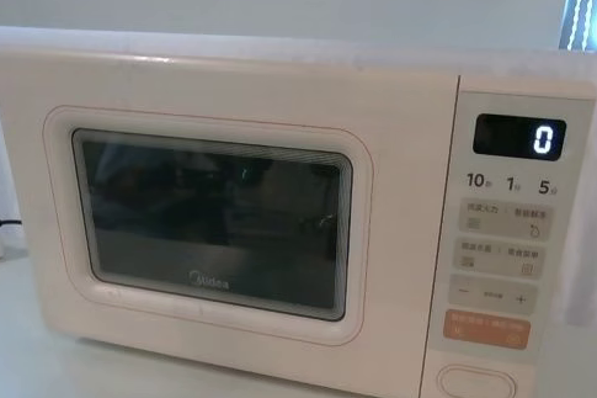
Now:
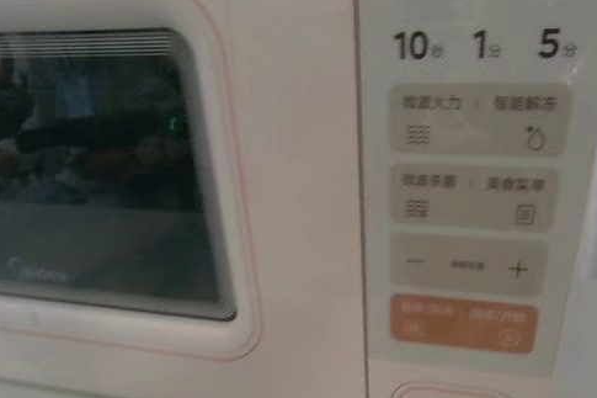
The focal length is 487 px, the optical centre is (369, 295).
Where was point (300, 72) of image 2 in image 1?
[414, 185]
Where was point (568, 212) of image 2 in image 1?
[549, 270]
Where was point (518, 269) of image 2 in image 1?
[521, 299]
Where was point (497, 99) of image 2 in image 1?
[516, 210]
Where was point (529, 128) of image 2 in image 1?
[532, 226]
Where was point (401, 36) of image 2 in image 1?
[471, 175]
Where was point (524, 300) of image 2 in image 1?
[523, 317]
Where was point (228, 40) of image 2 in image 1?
[377, 164]
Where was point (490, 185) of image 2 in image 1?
[509, 252]
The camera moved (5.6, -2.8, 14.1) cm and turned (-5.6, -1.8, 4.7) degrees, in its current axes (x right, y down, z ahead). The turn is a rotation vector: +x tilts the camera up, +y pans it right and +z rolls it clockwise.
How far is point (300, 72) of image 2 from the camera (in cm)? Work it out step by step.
Match in image 1: (414, 185)
Lens distortion: small
With the camera's turn undone = (414, 185) rotated by (5.6, 1.8, -4.7) degrees = (419, 129)
Parallax in x = 419 - 300 = 119 px
Pixels from centre = 419 - 369 = 50 px
Depth = (focal length * move right - pixels from centre * move ahead) / parallax = (487 * 5.6 - 50 * 14.1) / 119 = (2727.2 - 705) / 119 = 2022.2 / 119 = 17.0 cm
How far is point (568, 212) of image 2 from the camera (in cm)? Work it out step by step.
Match in image 1: (549, 270)
Lens distortion: small
With the camera's turn undone = (549, 270) rotated by (5.6, 1.8, -4.7) degrees = (564, 206)
Parallax in y = 206 - 212 = -6 px, too small to triangulate
Depth ≈ 16.7 cm
